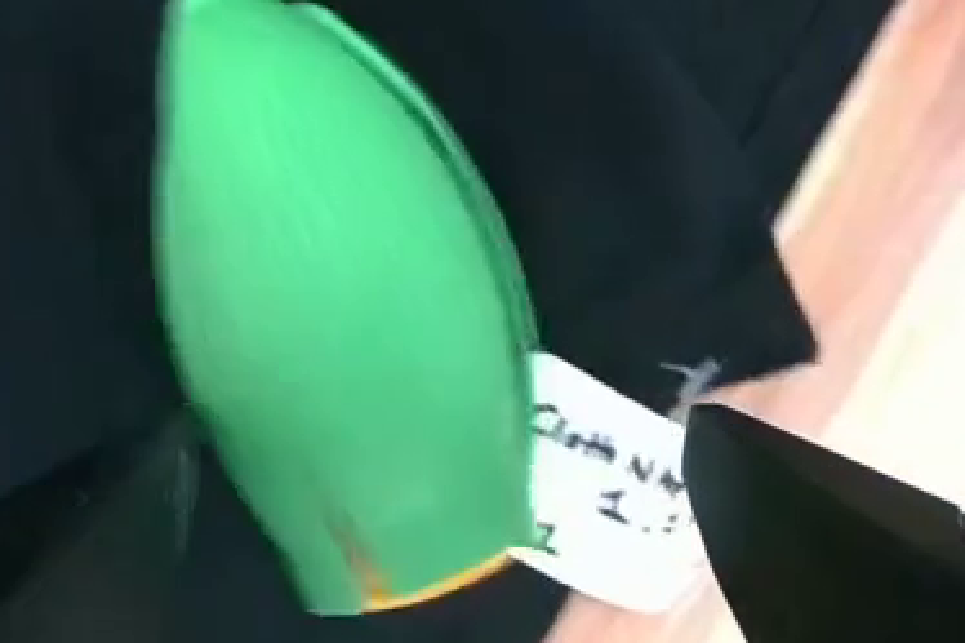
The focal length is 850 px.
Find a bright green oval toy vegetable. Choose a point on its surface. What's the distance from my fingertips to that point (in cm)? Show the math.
Where the fingertips would meet: pixel (453, 440), depth ≈ 10.9 cm
Bright green oval toy vegetable: pixel (331, 380), depth ≈ 10.9 cm
Ahead = object depth - fingertip depth = 10.9 - 10.9 = 0.0 cm
Right of the fingertips ≈ -1.6 cm
Down from the fingertips ≈ -0.8 cm
Distance = √(ahead² + right² + down²) = √(0.0² + (-1.6)² + (-0.8)²) = 1.8 cm
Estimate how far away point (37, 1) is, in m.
0.134
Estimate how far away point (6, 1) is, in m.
0.134
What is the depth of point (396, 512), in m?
0.111
